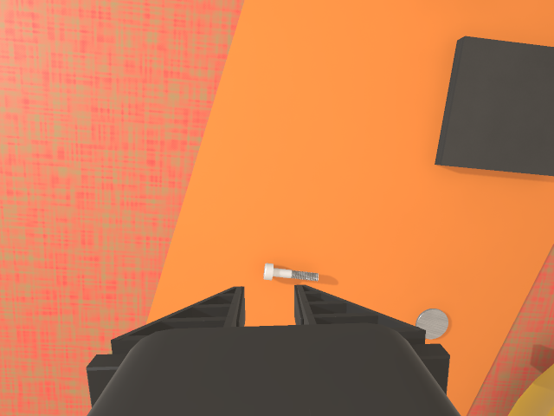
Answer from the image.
From where this photo was taken, how far away is the bolt at pixel (287, 273) in inches? Tell me briefly.
9.0 in or so.

Estimate the real-world distance between the bolt at pixel (287, 273) and the coin at pixel (433, 322). In inches, please. Tell me briefly.
About 4.7 in.

Is the tile at pixel (499, 107) nearer the camera than the coin at pixel (433, 322), or is it the reverse? Tell me briefly.
Should be the tile.

distance camera pixel (12, 259)
In inches, please. Tell me briefly.
Its depth is about 9.0 in.

Report the depth value at pixel (383, 44). In inches, please. Tell me briefly.
The depth is 8.4 in.

Tell me the distance from the viewpoint to pixel (85, 221). In inches, please. Tell me briefly.
8.9 in or so.

Is the camera closer to pixel (55, 222) than to pixel (501, 356)?
yes

Work out how far pixel (99, 163) is from the camera's viewpoint. In inches, please. Tell me briefly.
8.6 in.

